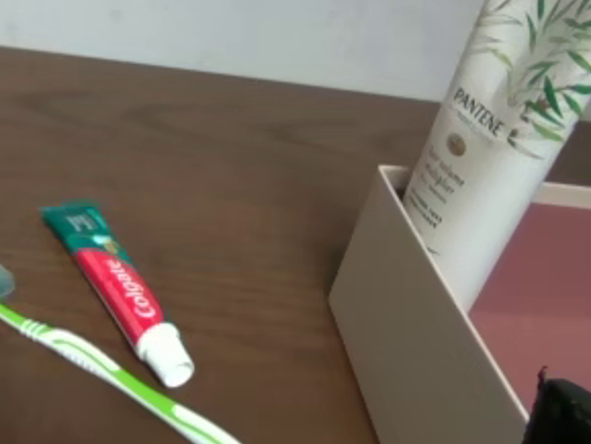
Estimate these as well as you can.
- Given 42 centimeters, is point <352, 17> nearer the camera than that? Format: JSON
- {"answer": false}
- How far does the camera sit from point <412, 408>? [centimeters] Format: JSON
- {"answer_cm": 28.8}
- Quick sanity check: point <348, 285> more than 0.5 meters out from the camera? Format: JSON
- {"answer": false}
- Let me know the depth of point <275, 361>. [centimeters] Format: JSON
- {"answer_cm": 33.9}
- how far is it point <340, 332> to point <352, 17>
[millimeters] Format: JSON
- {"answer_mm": 346}
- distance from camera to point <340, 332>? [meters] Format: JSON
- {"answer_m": 0.361}
